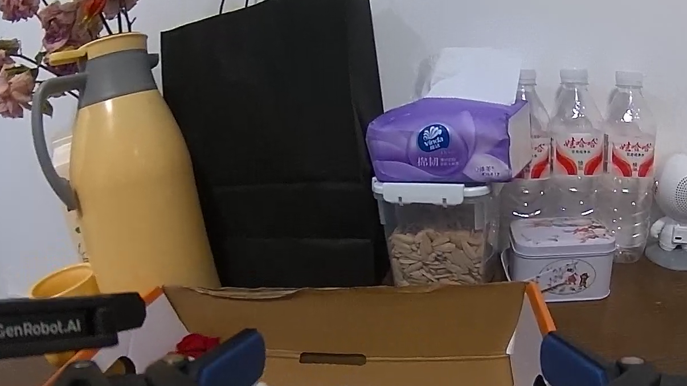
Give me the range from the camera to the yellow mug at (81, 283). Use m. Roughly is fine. It's roughly 0.35 m from the lens.
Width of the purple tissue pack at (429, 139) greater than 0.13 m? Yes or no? no
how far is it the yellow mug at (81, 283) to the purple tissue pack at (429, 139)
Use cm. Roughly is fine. 39 cm or so.
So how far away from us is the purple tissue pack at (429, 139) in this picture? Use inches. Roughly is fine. Somewhere near 14 in.
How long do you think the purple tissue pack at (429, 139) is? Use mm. 154 mm end to end.
